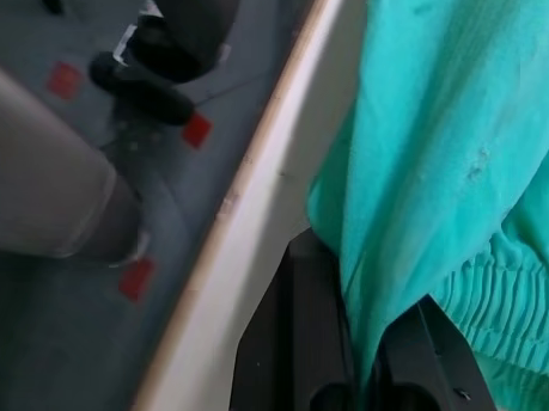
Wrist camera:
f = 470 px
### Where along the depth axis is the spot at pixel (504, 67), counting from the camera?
~76 millimetres

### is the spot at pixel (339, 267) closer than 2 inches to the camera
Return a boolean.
false

